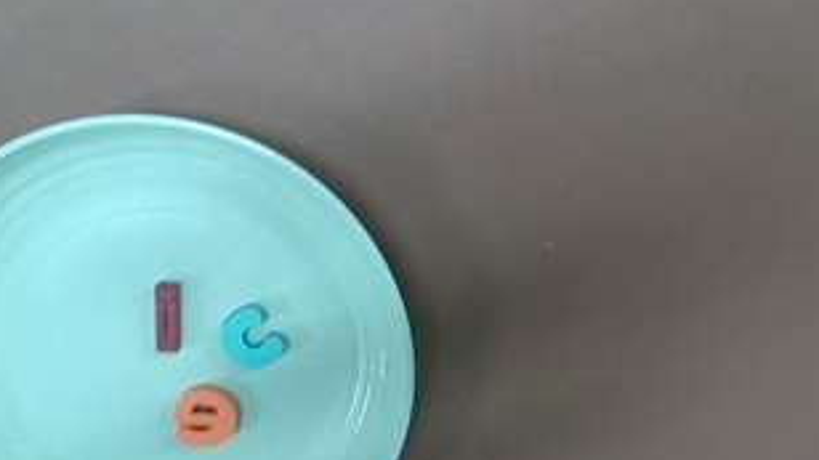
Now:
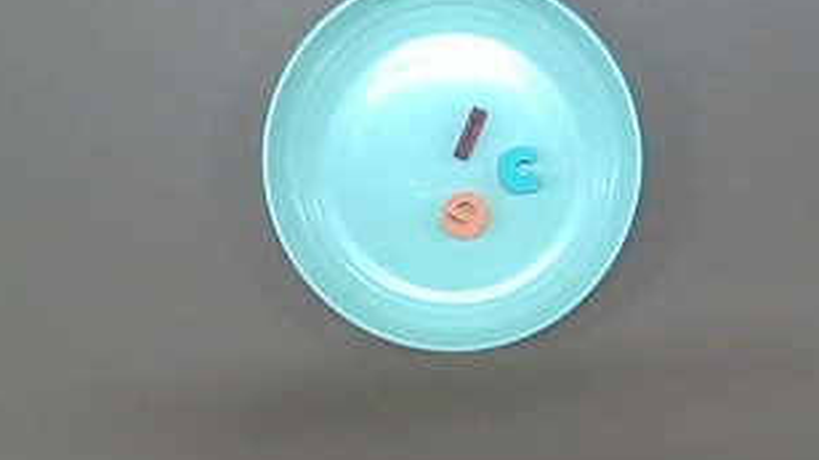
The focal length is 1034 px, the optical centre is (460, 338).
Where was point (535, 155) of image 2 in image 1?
[264, 311]
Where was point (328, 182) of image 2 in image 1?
[15, 439]
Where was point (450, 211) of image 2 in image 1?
[184, 419]
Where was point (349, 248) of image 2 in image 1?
out of view
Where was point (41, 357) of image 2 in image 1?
out of view
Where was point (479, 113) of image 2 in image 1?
[169, 287]
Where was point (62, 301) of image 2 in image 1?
out of view
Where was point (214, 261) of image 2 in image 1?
out of view
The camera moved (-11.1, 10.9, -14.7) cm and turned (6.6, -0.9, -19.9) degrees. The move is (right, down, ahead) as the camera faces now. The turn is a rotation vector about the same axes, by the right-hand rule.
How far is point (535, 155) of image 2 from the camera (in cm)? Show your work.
Match in image 1: (264, 311)
Lens distortion: small
Without the rotation = (264, 311) rotated by (-6.6, 0.9, 19.9) degrees = (281, 366)
Shift in x = 281 − 535 = -254 px
Pixels from centre = 281 − 460 = -179 px
Depth = (focal length × move right − pixels from centre × move ahead) ÷ shift = (1034 × (-11.1) − (-179) × (-14.7)) ÷ (-254) = (-11477.4 − 2631.3) ÷ (-254) = -14108.7 ÷ (-254) = 55.5 cm
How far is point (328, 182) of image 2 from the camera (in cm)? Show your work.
Match in image 1: (15, 439)
Lens distortion: small
Without the rotation = (15, 439) rotated by (-6.6, 0.9, 19.9) degrees = (2, 401)
Shift in x = 2 − 328 = -326 px
Pixels from centre = 2 − 460 = -458 px
Depth = (focal length × move right − pixels from centre × move ahead) ÷ shift = (1034 × (-11.1) − (-458) × (-14.7)) ÷ (-326) = (-11477.4 − 6732.6) ÷ (-326) = -18210 ÷ (-326) = 55.9 cm
